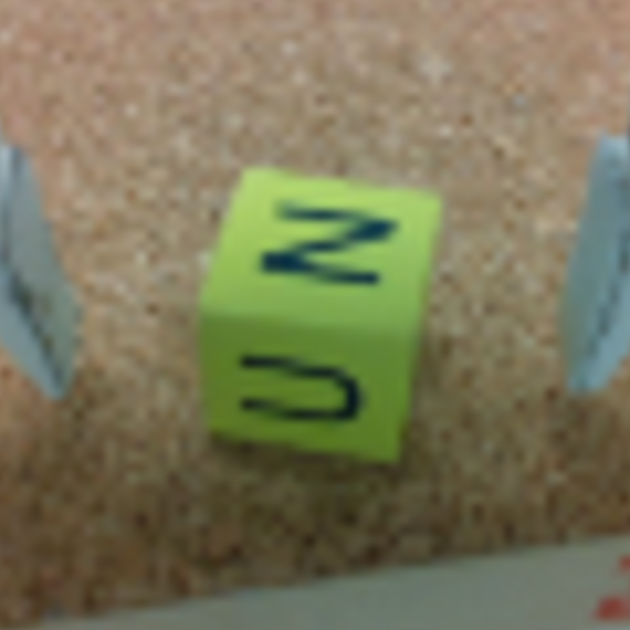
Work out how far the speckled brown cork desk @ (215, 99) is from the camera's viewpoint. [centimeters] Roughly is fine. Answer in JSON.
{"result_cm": 26}
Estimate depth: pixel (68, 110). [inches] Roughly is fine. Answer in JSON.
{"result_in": 10}
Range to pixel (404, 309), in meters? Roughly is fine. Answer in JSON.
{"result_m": 0.17}
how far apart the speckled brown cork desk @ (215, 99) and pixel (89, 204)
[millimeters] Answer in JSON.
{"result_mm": 43}
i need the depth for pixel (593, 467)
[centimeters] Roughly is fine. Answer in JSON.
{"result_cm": 19}
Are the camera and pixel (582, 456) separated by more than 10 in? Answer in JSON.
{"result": false}
